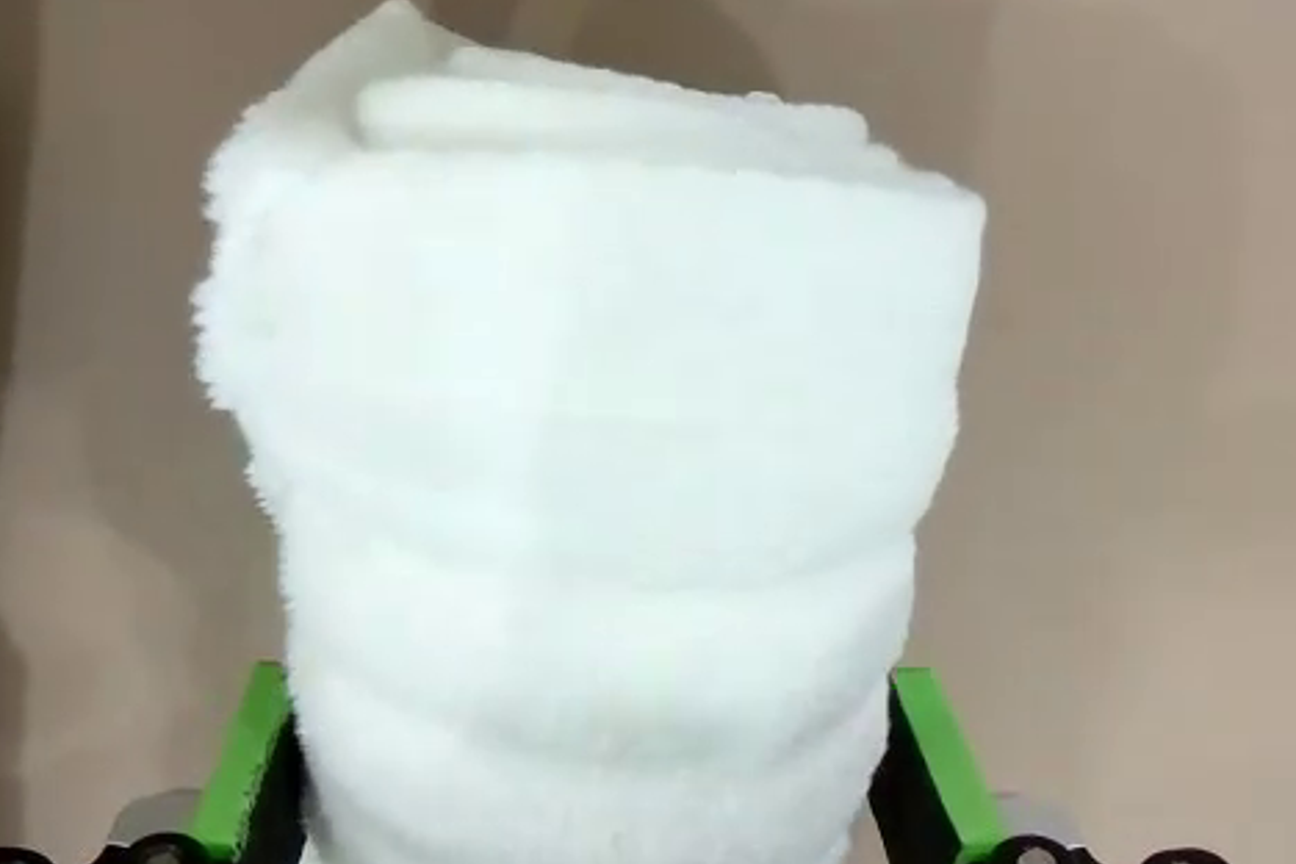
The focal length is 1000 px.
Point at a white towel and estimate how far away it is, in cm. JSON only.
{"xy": [580, 353], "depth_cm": 7.8}
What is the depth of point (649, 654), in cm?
8.8
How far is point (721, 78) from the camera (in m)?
0.144
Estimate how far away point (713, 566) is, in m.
0.086
